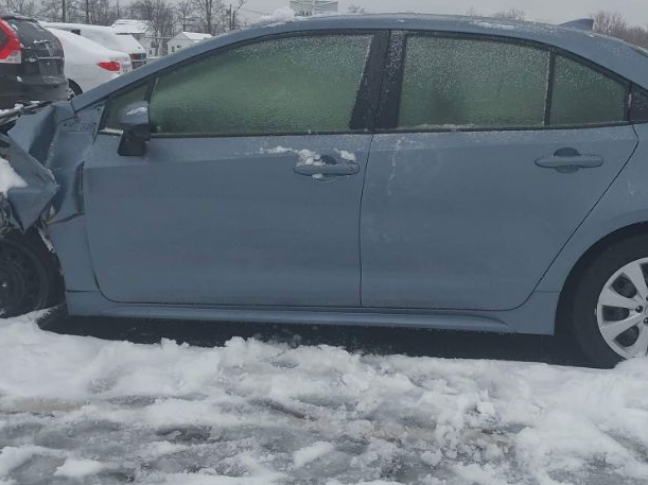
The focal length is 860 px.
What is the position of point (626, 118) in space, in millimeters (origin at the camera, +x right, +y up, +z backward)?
(1318, 541, -3729)

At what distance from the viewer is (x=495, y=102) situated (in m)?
3.79

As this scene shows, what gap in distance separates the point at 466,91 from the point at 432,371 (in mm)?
1252

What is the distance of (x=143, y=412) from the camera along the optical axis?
3.42 metres

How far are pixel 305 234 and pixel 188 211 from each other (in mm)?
542

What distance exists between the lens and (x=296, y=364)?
3.88m

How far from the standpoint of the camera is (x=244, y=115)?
3928 millimetres

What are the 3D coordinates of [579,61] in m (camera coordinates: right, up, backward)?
(1.13, 0.80, -3.79)

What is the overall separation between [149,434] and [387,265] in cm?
125

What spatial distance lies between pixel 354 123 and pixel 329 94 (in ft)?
0.61

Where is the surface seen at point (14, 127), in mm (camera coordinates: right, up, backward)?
(-1516, 561, -4219)

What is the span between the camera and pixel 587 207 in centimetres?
365

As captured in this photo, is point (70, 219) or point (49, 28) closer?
point (70, 219)

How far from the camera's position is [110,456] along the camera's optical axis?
3085mm

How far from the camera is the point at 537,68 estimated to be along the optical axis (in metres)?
3.81

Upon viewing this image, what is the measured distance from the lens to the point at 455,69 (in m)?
3.85

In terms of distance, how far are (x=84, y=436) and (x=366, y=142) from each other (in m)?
1.69

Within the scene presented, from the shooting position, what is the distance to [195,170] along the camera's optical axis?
3.85 metres

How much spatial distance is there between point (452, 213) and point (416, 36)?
844 millimetres

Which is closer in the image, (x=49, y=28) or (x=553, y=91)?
(x=553, y=91)
